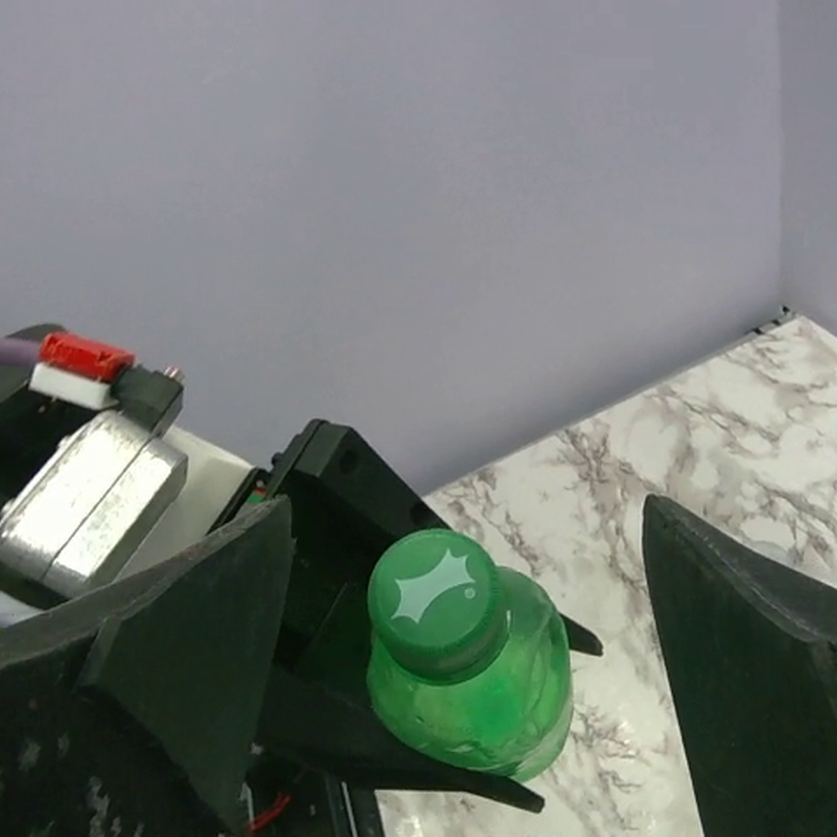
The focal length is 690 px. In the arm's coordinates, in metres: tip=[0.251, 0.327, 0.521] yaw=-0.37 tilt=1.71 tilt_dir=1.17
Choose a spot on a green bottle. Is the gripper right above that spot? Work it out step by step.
Green bottle: at (469, 675)
Spot straight below the gripper: (508, 615)
Error right in the picture ~ -0.009 m
Error up in the picture ~ -0.019 m
Picture right, in the arm's axes = (cos(yaw), sin(yaw)) = (cos(-0.37), sin(-0.37)) = (0.932, -0.362)
Picture up, in the arm's axes = (-sin(yaw), cos(yaw)) = (0.362, 0.932)
Move = error right * picture right + error up * picture up = -0.009 * (0.932, -0.362) + (-0.019) * (0.362, 0.932) = (-0.015, -0.014) m
Target = tip + move = (0.251, 0.327) + (-0.015, -0.014) = (0.236, 0.313) m
Distance to move = sqrt((-0.015)**2 + (-0.014)**2) = 0.021 m
Lined up (within 0.02 m)? 0.021 >= 0.02, so no
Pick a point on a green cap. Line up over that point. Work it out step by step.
Green cap: at (438, 609)
Spot straight below the gripper: (508, 615)
Error right in the picture ~ -0.009 m
Error up in the picture ~ -0.016 m
Picture right, in the arm's axes = (cos(yaw), sin(yaw)) = (cos(-0.37), sin(-0.37)) = (0.932, -0.362)
Picture up, in the arm's axes = (-sin(yaw), cos(yaw)) = (0.362, 0.932)
Move = error right * picture right + error up * picture up = -0.009 * (0.932, -0.362) + (-0.016) * (0.362, 0.932) = (-0.014, -0.012) m
Target = tip + move = (0.251, 0.327) + (-0.014, -0.012) = (0.237, 0.315) m
Distance to move = sqrt((-0.014)**2 + (-0.012)**2) = 0.018 m
Lined up before moving (within 0.02 m)? 0.018 < 0.02, so yes
